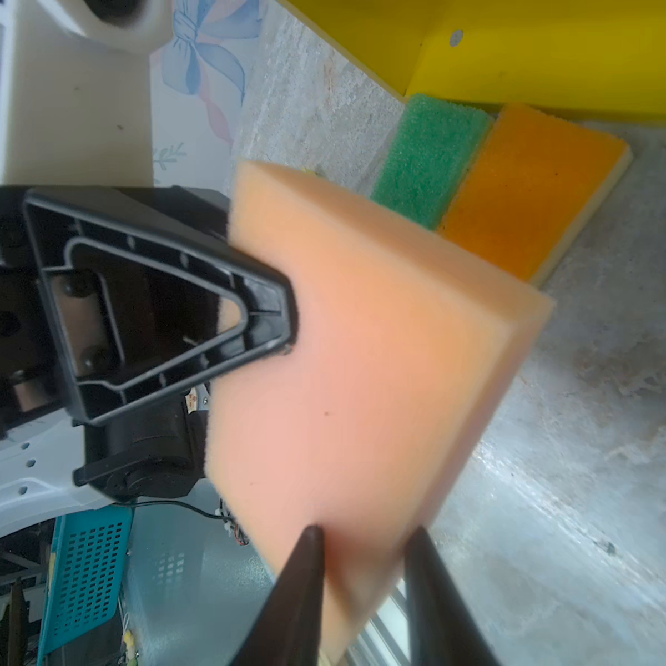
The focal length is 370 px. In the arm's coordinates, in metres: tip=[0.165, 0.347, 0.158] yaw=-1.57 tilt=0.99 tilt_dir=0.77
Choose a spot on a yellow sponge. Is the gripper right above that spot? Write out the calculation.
Yellow sponge: at (548, 167)
Where the gripper would land: (358, 546)
Error right in the picture ≈ 0.016 m
Error up in the picture ≈ 0.144 m
Picture right, in the arm's axes = (cos(yaw), sin(yaw)) = (cos(-1.57), sin(-1.57)) = (0.001, -1.000)
Picture up, in the arm's axes = (-sin(yaw), cos(yaw)) = (1.000, 0.001)
Move = error right × picture right + error up × picture up = 0.016 × (0.001, -1.000) + 0.144 × (1.000, 0.001) = (0.144, -0.016) m
Goal = tip + move = (0.165, 0.347) + (0.144, -0.016) = (0.309, 0.331) m
Distance to move = √(0.144² + (-0.016)²) = 0.145 m
Lined up (within 0.02 m)? 0.145 ≥ 0.02, so no
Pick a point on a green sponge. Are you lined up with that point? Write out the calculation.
Green sponge: at (441, 132)
Where the gripper would land: (358, 546)
Error right in the picture ≈ -0.045 m, ignoring height (the point only appears right of the landing spot because of the viewpoint)
Error up in the picture ≈ 0.194 m
Picture right, in the arm's axes = (cos(yaw), sin(yaw)) = (cos(-1.57), sin(-1.57)) = (0.001, -1.000)
Picture up, in the arm's axes = (-sin(yaw), cos(yaw)) = (1.000, 0.001)
Move = error right × picture right + error up × picture up = -0.045 × (0.001, -1.000) + 0.194 × (1.000, 0.001) = (0.194, 0.045) m
Goal = tip + move = (0.165, 0.347) + (0.194, 0.045) = (0.359, 0.392) m
Distance to move = √(0.194² + 0.045²) = 0.199 m
Lined up (within 0.02 m)? 0.199 ≥ 0.02, so no
